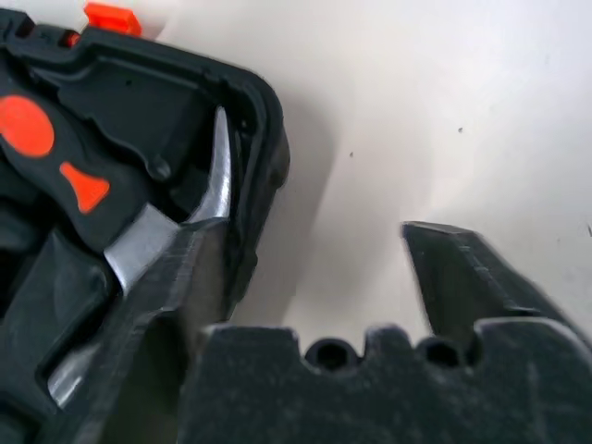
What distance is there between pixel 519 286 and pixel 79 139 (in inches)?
5.43

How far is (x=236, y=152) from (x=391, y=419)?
8.9 cm

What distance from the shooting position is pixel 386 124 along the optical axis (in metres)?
0.127

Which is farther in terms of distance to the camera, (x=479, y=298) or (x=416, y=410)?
(x=479, y=298)

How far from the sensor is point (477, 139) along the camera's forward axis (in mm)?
118

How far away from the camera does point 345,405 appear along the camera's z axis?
0.049 metres

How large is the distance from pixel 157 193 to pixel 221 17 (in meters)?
0.086

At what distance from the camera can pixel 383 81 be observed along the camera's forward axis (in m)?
0.130

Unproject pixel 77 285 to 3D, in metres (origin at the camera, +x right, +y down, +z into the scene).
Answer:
(-0.069, 0.021, 0.116)

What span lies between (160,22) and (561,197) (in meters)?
0.174

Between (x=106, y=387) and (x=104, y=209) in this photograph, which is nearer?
(x=106, y=387)

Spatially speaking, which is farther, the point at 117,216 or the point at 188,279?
the point at 117,216

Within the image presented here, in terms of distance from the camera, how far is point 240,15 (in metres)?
0.154

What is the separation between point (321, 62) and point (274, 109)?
39mm

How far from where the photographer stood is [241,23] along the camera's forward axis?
153 mm

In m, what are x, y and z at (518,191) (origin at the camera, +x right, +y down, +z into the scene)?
(0.070, -0.009, 0.112)

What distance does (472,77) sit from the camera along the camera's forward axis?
12.3 centimetres

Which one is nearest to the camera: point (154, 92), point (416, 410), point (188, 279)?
point (416, 410)

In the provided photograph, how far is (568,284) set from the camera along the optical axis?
0.339 feet

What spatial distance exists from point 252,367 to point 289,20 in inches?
5.38

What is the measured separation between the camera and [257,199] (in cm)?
11.0

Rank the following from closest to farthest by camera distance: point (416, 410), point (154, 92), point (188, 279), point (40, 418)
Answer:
point (416, 410) → point (188, 279) → point (40, 418) → point (154, 92)

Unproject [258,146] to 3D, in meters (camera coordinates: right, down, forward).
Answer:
(-0.010, -0.022, 0.111)
